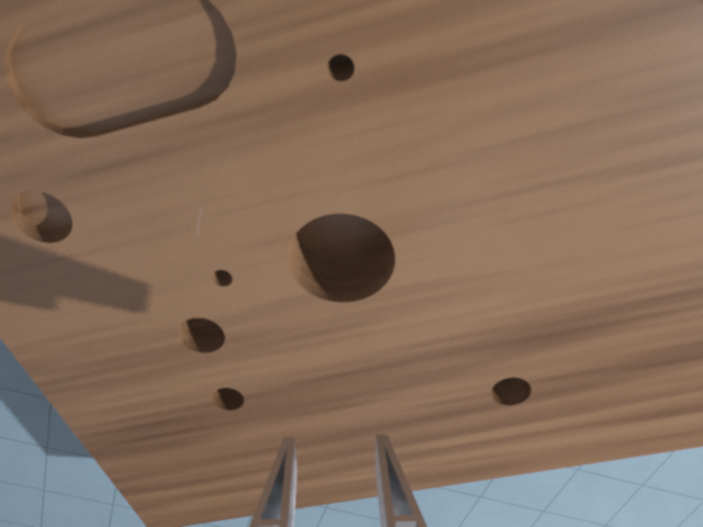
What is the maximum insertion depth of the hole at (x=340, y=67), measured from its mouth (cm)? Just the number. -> 1.0
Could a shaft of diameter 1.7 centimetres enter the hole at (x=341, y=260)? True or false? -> True
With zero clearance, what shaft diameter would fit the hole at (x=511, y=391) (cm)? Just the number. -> 1.1
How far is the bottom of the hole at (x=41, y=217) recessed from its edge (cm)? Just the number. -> 0.5
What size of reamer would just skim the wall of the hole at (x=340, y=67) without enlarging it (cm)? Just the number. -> 0.6
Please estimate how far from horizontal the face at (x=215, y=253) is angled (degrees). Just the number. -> 0
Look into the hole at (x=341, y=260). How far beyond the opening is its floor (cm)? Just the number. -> 1.8
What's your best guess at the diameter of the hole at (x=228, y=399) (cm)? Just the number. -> 0.9
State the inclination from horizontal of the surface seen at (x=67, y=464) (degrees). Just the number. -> 0
